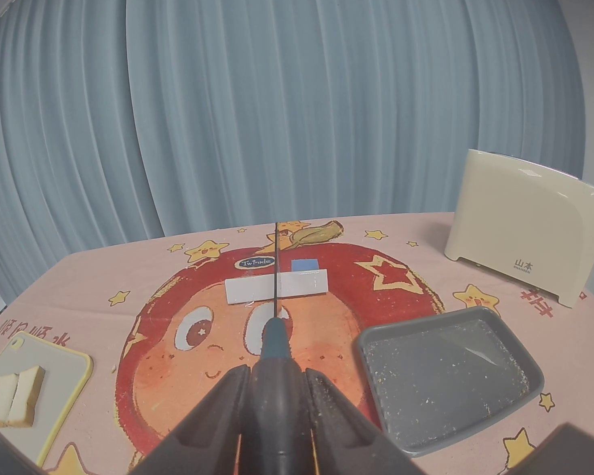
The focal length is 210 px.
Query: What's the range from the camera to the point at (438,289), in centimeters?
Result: about 22.6 cm
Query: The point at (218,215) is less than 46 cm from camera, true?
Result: no
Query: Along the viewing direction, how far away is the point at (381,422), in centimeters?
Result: about 9.8 cm
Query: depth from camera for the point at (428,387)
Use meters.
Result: about 0.117 m
